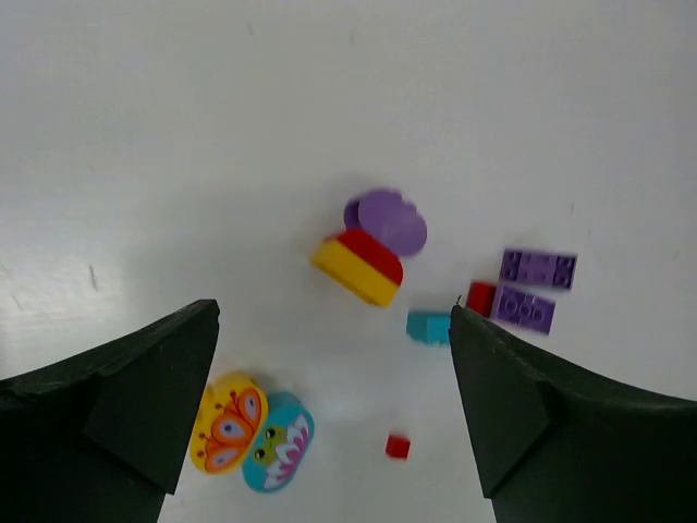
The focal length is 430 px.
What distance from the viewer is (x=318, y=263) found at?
12.67 inches

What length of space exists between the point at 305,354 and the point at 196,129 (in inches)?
7.35

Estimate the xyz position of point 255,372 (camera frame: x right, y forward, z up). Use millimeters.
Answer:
(-70, 322, -80)

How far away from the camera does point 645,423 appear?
0.168ft

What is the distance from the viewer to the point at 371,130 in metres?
0.359

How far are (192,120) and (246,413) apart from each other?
0.209 metres

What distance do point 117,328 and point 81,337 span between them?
0.071 feet

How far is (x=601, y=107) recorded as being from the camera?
46.7 cm

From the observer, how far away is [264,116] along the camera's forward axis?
0.324m

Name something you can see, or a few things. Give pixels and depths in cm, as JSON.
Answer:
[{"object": "purple round", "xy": [390, 221], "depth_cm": 33.0}, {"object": "red block", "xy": [481, 296], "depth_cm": 37.8}]

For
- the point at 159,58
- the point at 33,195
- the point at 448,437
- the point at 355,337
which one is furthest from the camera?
the point at 448,437

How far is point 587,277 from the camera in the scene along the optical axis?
1.500 feet

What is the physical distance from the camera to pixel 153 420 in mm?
102

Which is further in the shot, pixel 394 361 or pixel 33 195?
pixel 394 361

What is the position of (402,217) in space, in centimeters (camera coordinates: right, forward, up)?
(4.2, 33.4, 3.8)

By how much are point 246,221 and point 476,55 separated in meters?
0.271

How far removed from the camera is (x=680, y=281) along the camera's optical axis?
51.8 cm

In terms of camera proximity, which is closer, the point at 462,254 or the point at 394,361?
the point at 394,361
